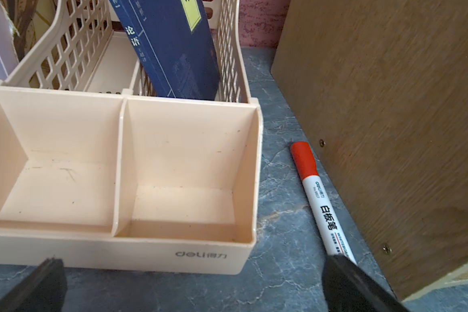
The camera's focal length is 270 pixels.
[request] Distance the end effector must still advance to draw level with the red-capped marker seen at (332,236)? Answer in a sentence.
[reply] The axial distance from the jaws to the red-capped marker seen at (332,236) is 7.8 centimeters.
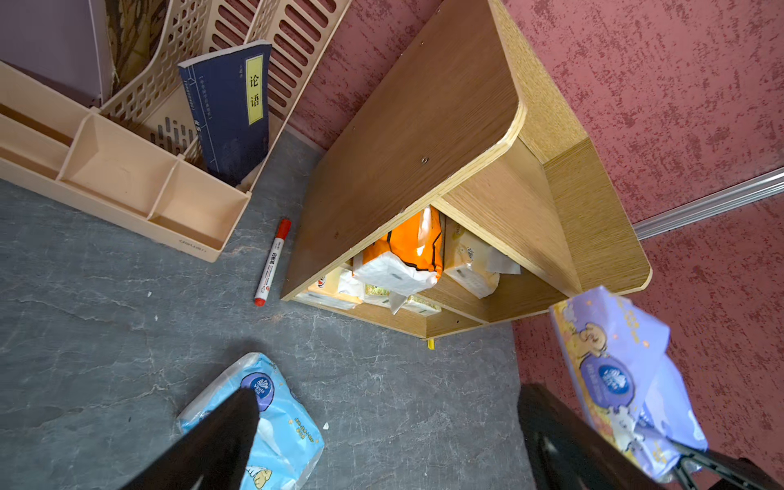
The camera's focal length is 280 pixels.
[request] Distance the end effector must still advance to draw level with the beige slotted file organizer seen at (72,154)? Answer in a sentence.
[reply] The axial distance from the jaws to the beige slotted file organizer seen at (72,154) is 23.0 centimeters.
